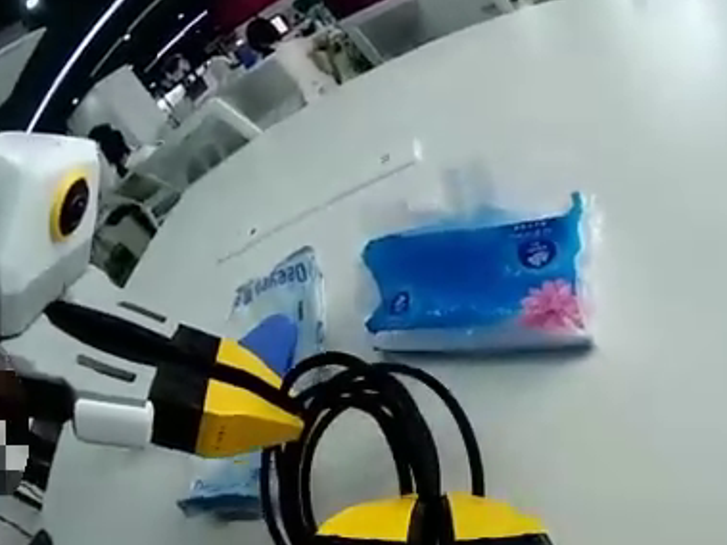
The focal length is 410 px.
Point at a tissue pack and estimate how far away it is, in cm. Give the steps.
Position in the image: (480, 277)
Opposite edges: (473, 215), (480, 351)
Apparent size = sqrt((480 - 473)^2 + (351 - 215)^2) = 136 px
Actual size ≈ 7.7 cm
Distance = focal length * actual size / apparent size = 410 * 7.7 / 136 = 23.2 cm
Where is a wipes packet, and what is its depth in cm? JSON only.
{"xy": [277, 329], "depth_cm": 32.2}
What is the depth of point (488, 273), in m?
0.226
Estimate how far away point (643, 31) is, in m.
0.447
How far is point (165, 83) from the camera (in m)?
3.220
